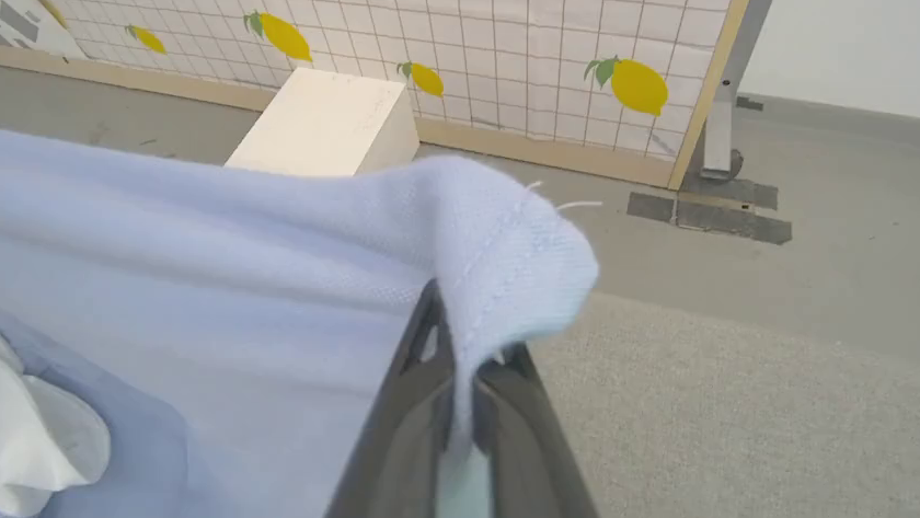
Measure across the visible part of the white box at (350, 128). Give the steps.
True size: about 27.9 cm
Edge pixels: (260, 115), (418, 139)
Size in the image = sqrt((418 - 260)^2 + (139 - 115)^2) = 160 px
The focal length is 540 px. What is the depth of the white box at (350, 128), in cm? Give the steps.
Distance from the camera = focal length * true size / size in the image = 540 * 27.9 / 160 = 94.2 cm
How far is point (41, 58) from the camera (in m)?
1.271
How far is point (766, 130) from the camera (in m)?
0.948
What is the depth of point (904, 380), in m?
0.373
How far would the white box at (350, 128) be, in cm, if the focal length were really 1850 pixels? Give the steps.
Distance from the camera = focal length * true size / size in the image = 1850 * 27.9 / 160 = 322.6 cm
